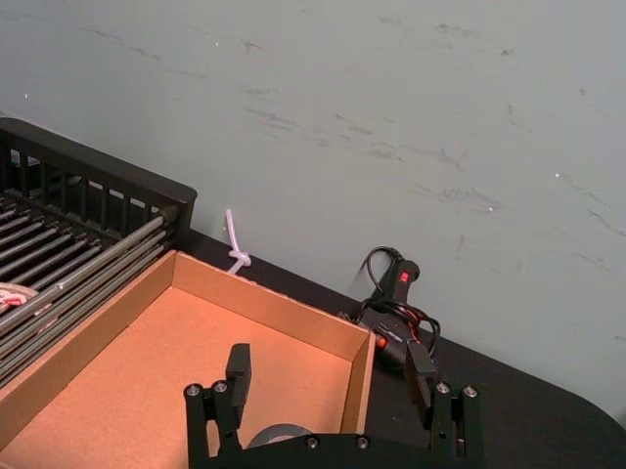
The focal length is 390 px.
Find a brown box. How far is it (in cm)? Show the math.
Location: (99, 403)
Endpoints: (37, 360), (372, 360)
Span in pixels = 372 - 37 = 335 px
Physical span ≈ 22.7 cm
Distance = focal length * physical span / span in pixels = 390 * 22.7 / 335 = 26.4 cm
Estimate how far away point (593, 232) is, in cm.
35.8
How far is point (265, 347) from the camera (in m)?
0.339
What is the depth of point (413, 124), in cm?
36.1
